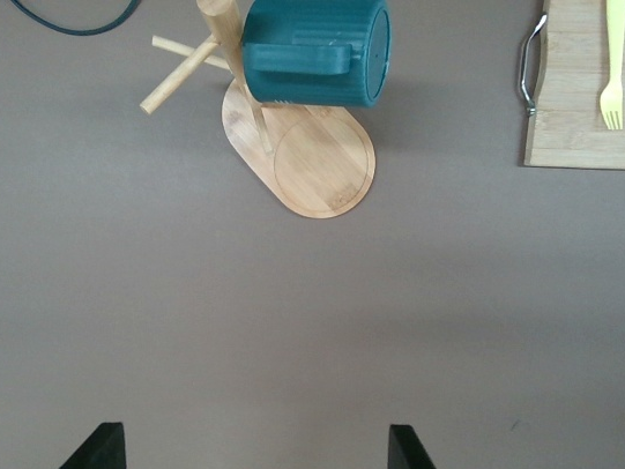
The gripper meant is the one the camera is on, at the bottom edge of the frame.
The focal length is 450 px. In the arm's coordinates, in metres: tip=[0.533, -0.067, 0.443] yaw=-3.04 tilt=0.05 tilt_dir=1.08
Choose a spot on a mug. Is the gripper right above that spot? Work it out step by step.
Mug: pixel (318, 52)
Going straight down, the gripper lands at: (286, 284)
Offset right in the image ~ 0.032 m
Offset up in the image ~ 0.197 m
Image right, in the arm's axes = (cos(yaw), sin(yaw)) = (cos(-3.04), sin(-3.04)) = (-0.995, -0.101)
Image up, in the arm's axes = (-sin(yaw), cos(yaw)) = (0.101, -0.995)
Move = offset right * image right + offset up * image up = 0.032 * (-0.995, -0.101) + 0.197 * (0.101, -0.995) = (-0.012, -0.199) m
Target = tip + move = (0.533, -0.067) + (-0.012, -0.199) = (0.521, -0.266) m
Distance to move = sqrt((-0.012)**2 + (-0.199)**2) = 0.199 m
Lined up (within 0.02 m)? 0.199 >= 0.02, so no
